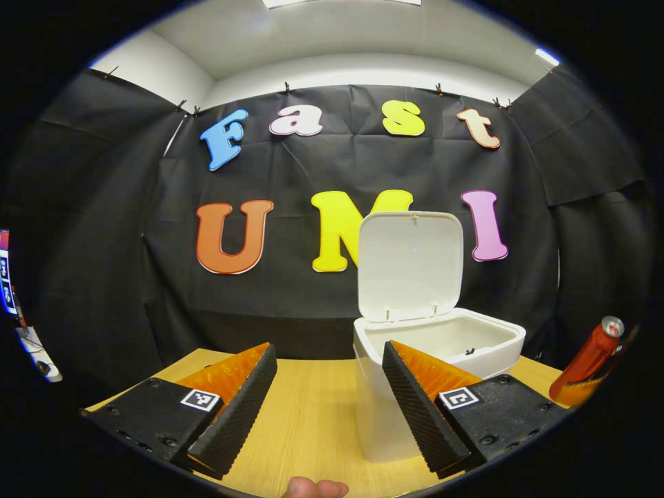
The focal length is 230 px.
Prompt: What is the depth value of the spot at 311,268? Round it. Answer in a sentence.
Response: The estimated depth of the spot at 311,268 from the camera is 69 centimeters.

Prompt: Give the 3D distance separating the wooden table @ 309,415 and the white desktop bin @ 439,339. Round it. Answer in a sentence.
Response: The estimated distance from the white desktop bin @ 439,339 to the wooden table @ 309,415 is 33 centimeters.

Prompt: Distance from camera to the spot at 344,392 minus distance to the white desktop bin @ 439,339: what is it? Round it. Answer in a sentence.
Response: Compared with the white desktop bin @ 439,339, the spot at 344,392 is farther from the lens by 12 centimeters.

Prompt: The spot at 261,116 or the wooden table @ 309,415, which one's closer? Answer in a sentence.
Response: In the depth comparison of the wooden table @ 309,415 and the spot at 261,116, the closer one is the wooden table @ 309,415.

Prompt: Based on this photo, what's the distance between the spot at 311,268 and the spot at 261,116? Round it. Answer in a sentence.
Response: From the spot at 311,268 to the spot at 261,116 it is 76 centimeters.

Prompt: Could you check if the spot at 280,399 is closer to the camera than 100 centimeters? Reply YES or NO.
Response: YES

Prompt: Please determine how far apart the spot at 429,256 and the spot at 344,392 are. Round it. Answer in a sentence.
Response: The actual distance between the spot at 429,256 and the spot at 344,392 is close to 43 centimeters.

